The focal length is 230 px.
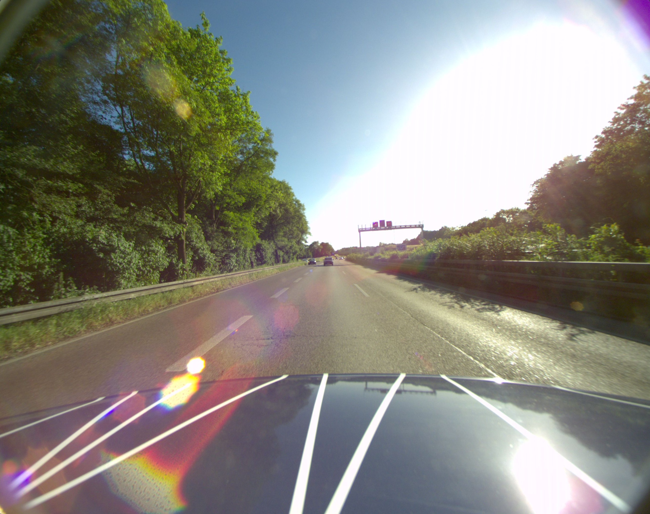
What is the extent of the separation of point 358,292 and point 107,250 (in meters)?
10.1

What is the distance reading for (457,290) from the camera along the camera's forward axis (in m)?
10.1

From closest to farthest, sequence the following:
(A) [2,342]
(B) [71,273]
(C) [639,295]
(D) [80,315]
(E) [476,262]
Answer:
(A) [2,342] → (C) [639,295] → (D) [80,315] → (B) [71,273] → (E) [476,262]

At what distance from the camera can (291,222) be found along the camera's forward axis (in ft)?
121

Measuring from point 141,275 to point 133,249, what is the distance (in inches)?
47.4

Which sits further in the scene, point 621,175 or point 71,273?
point 621,175

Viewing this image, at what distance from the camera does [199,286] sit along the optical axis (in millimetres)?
11009

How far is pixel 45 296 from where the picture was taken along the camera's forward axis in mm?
7481

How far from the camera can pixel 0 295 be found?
624 centimetres

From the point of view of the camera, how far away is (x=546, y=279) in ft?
23.2

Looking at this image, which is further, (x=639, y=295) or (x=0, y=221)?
(x=0, y=221)

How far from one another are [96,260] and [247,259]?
16.7 m

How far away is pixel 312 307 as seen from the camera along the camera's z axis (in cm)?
763

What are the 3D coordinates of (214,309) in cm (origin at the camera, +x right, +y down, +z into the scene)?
(-385, 174, 789)

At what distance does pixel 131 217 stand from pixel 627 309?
17.2 meters

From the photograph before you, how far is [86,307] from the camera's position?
5741 millimetres

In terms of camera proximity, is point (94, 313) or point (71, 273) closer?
point (94, 313)

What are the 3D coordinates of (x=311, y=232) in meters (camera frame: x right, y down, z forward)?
(-4.31, -7.69, 64.47)

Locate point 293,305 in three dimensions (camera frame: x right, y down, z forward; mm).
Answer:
(-1188, 1635, 8223)

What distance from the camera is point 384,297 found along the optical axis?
29.8 feet

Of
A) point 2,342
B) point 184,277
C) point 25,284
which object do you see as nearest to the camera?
point 2,342

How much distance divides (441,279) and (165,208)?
15558 mm

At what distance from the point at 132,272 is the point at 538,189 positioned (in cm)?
6667
